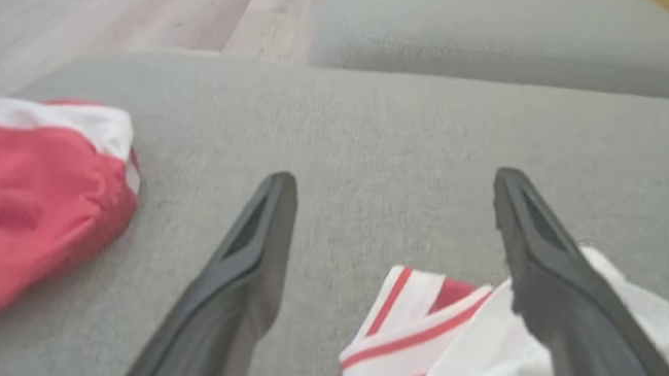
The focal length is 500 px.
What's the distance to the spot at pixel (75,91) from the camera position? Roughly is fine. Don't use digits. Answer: Thirty-eight centimetres
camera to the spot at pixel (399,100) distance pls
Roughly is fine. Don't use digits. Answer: Thirty-eight centimetres
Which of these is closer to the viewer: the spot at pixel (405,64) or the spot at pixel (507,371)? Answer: The spot at pixel (507,371)
